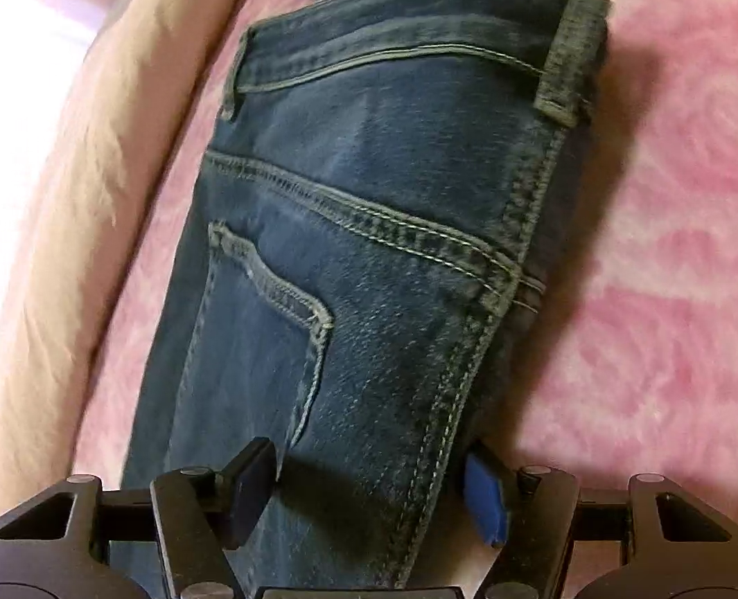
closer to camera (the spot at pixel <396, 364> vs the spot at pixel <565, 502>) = spot at pixel <565, 502>
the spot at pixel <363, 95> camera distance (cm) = 16.1
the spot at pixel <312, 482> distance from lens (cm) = 13.3
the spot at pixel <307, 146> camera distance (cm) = 18.1
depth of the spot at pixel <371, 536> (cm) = 11.9
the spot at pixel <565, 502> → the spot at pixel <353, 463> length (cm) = 6.3
